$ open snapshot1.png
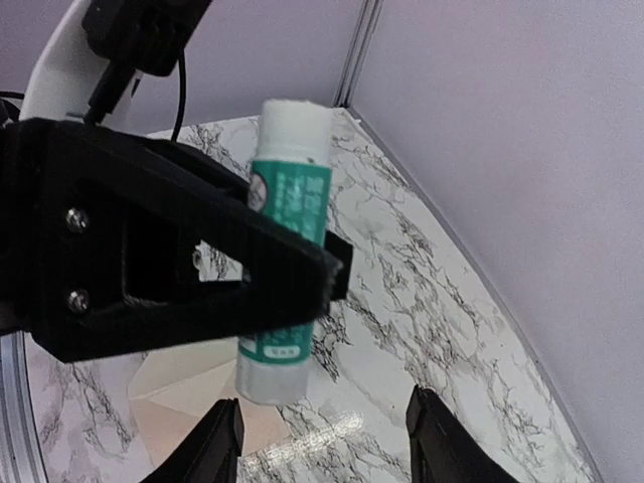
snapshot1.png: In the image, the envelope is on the left.
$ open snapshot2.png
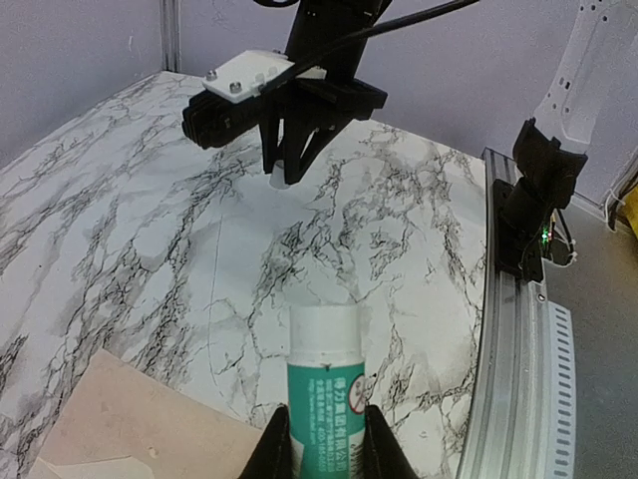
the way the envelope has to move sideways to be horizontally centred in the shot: right.
